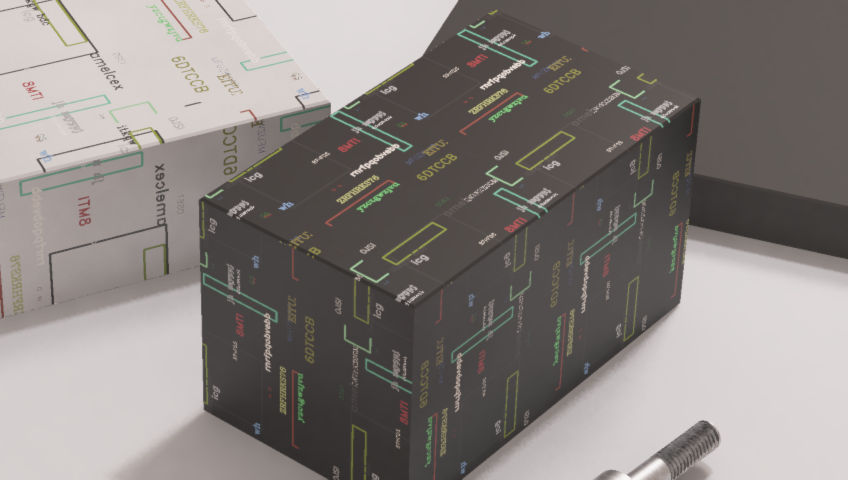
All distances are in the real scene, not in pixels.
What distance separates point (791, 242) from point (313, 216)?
0.204 m

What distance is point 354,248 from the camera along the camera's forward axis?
0.806 meters

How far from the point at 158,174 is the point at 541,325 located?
5.50 inches

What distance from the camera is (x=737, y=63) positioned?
1005 millimetres

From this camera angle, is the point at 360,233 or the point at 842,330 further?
the point at 842,330

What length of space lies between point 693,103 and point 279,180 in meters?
0.135

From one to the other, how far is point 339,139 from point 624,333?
118 millimetres

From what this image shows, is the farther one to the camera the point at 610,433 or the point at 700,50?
the point at 700,50

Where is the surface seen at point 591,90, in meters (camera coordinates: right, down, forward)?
(0.052, -0.047, 0.877)

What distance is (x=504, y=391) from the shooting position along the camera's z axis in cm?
84.8

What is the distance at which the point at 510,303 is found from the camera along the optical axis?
829 mm

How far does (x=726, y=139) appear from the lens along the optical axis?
0.965 meters

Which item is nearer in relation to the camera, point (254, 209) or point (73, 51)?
point (254, 209)

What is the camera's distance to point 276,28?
1056 mm

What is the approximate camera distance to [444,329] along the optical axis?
80.3 centimetres

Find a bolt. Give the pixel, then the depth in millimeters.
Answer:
(673, 455), 840 millimeters

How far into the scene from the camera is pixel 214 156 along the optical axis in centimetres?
91.0

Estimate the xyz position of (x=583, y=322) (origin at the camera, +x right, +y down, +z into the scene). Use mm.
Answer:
(49, 26, 872)
